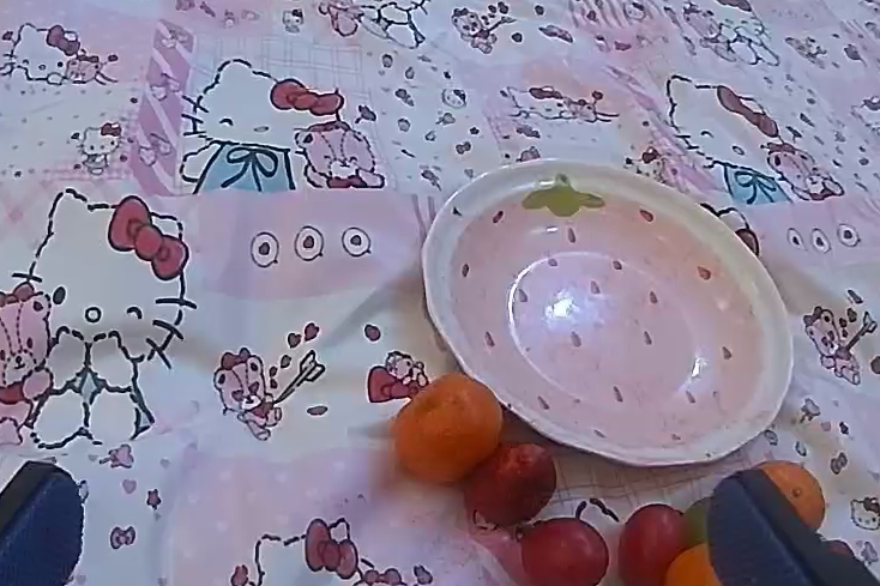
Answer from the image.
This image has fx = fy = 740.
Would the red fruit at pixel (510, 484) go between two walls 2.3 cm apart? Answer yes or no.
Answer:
no
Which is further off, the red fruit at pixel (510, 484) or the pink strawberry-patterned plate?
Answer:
pink strawberry-patterned plate
